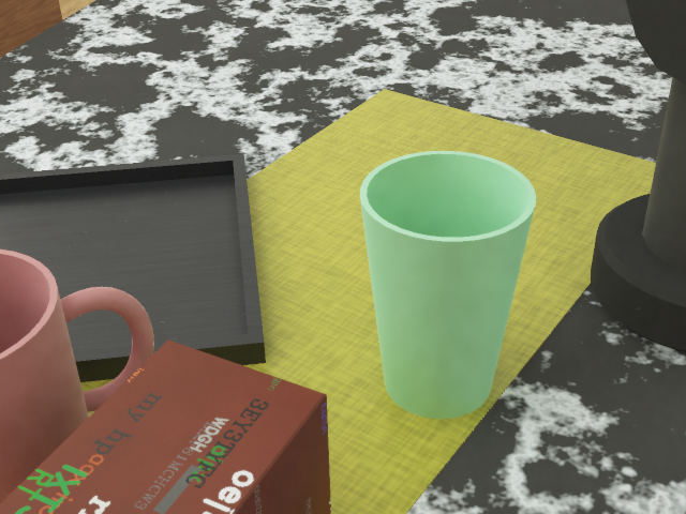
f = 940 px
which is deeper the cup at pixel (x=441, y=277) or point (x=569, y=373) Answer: It's point (x=569, y=373).
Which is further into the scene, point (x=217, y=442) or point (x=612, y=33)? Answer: Point (x=612, y=33) is deeper.
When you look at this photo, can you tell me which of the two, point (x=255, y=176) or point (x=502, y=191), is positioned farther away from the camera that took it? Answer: I think point (x=255, y=176).
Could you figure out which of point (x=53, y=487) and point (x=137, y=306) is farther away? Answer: Point (x=137, y=306), by depth.
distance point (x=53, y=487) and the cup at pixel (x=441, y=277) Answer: ~17.3 cm
